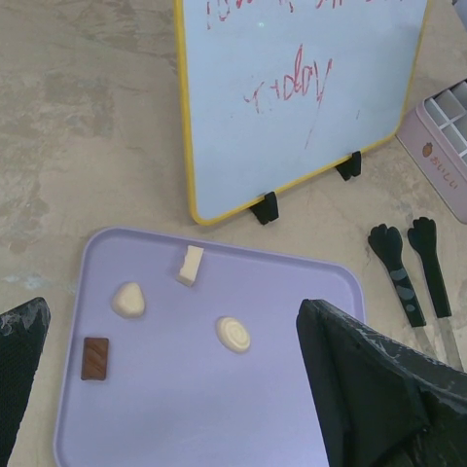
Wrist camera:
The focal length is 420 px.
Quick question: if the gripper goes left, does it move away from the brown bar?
no
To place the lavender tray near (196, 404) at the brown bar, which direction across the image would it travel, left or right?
left
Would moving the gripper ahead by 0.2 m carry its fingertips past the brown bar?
yes
